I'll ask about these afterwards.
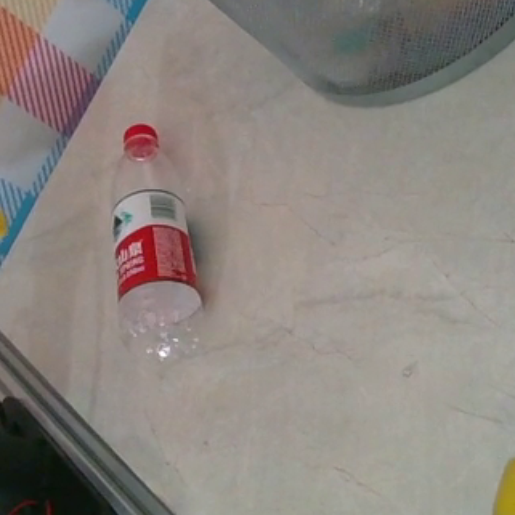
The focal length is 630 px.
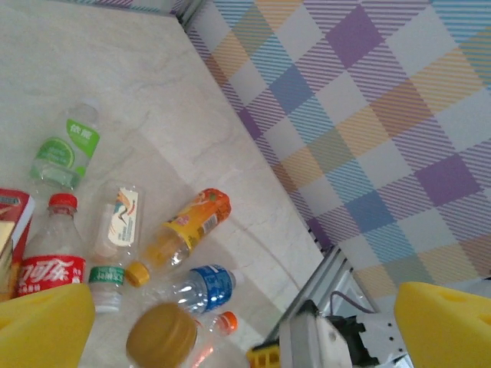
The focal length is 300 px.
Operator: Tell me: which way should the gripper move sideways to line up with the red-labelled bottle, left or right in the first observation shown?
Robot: left
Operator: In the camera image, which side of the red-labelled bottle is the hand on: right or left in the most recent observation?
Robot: right
